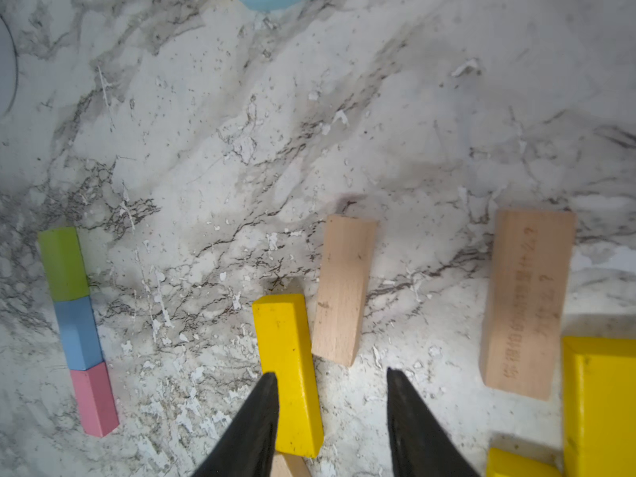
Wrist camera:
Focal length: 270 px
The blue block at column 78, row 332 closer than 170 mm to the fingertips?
no

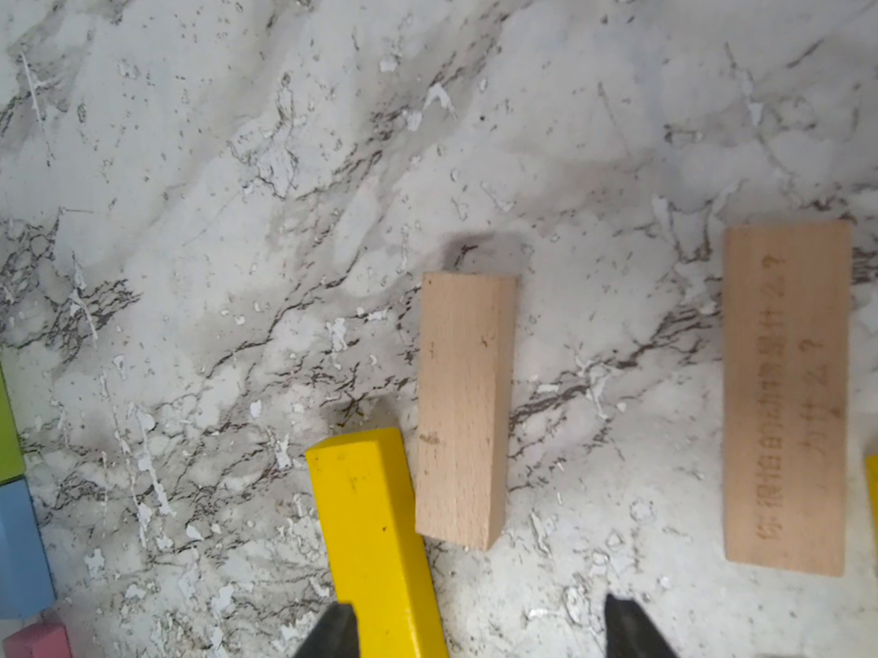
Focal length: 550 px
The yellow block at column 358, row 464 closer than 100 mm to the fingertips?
yes

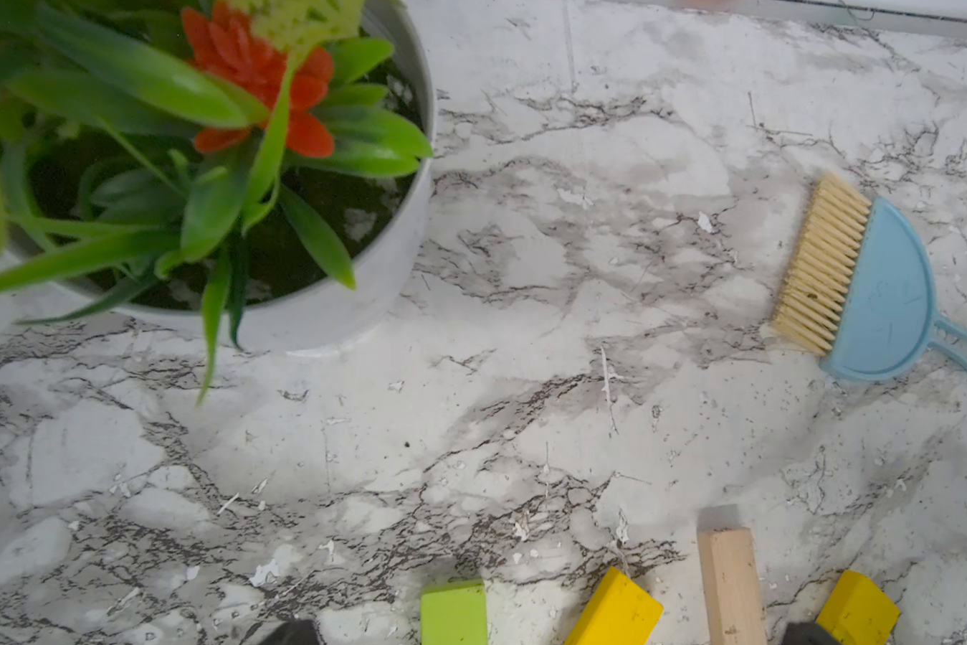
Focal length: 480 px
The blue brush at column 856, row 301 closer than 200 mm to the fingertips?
no

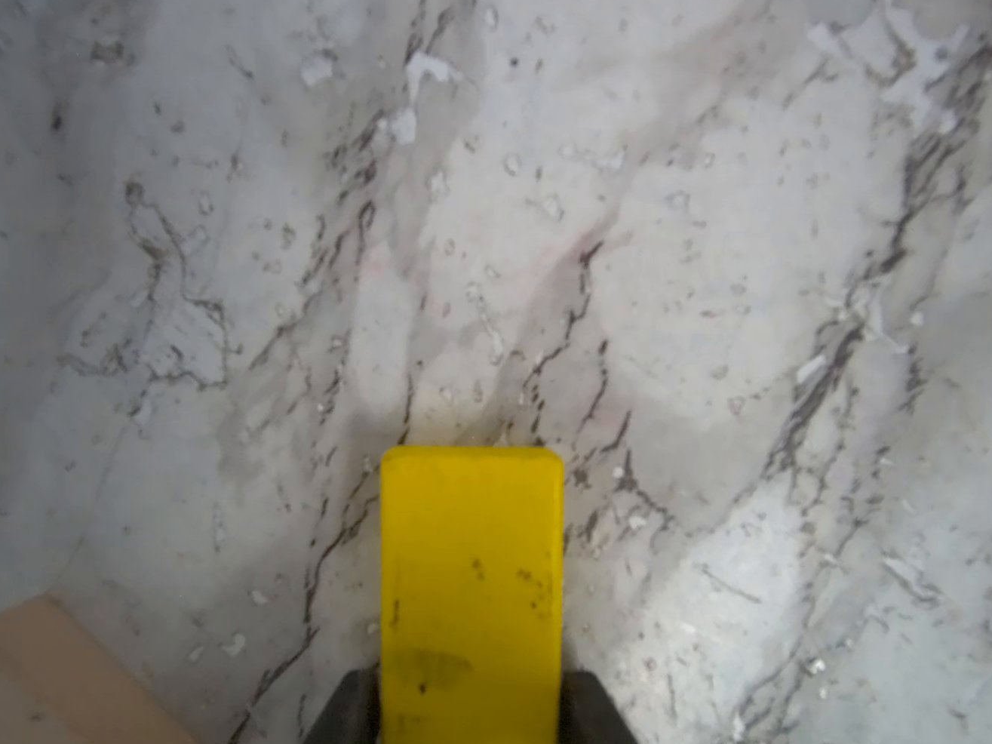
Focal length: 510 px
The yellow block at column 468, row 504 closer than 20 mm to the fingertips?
no

